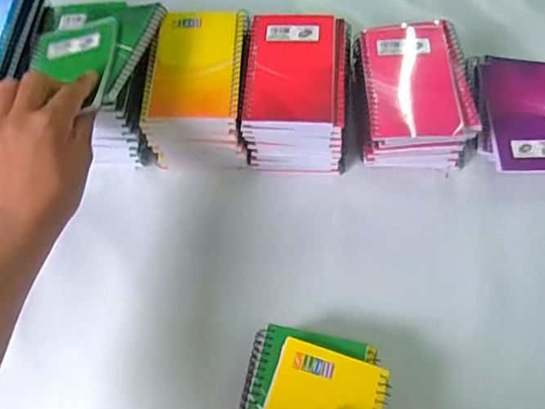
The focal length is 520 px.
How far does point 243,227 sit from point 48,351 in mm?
206

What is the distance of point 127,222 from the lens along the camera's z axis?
1.707 feet

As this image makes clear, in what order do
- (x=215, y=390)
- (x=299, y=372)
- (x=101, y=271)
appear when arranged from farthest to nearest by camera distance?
(x=101, y=271)
(x=215, y=390)
(x=299, y=372)

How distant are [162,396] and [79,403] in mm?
70

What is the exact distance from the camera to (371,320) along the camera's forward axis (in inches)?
18.68

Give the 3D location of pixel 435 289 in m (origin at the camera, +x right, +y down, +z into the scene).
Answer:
(0.150, 0.078, 0.482)

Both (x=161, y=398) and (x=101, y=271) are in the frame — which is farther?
(x=101, y=271)

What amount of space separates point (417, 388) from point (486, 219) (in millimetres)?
181

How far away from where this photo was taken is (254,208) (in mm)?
519

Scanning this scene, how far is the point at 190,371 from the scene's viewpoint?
456 millimetres

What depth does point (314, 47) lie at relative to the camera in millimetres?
498

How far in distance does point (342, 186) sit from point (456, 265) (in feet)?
0.434

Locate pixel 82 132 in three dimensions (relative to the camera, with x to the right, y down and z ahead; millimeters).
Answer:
(-149, -56, 409)

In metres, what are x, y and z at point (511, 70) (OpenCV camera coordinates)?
(0.251, -0.140, 0.548)

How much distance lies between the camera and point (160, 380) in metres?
0.454

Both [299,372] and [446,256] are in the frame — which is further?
[446,256]

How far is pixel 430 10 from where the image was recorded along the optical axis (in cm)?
63.9

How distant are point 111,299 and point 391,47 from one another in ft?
1.174

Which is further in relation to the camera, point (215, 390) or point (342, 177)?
point (342, 177)

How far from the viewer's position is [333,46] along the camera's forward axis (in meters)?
0.497

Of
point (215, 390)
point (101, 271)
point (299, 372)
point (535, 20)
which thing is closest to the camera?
point (299, 372)

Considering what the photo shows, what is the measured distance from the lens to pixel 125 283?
49.0cm

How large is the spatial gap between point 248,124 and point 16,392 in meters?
0.302
